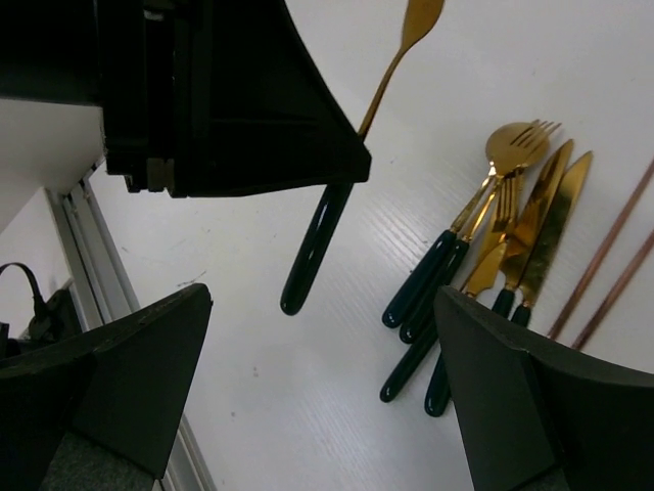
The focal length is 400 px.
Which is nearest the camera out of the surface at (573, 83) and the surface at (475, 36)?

The surface at (573, 83)

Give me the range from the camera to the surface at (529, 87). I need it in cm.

30.4 centimeters

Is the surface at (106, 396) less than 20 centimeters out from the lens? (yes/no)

Yes

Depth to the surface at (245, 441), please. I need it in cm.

32.6 centimeters

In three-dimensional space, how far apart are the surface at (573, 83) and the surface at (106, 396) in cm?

33.7 centimeters

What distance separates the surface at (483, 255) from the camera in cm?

27.9 centimeters

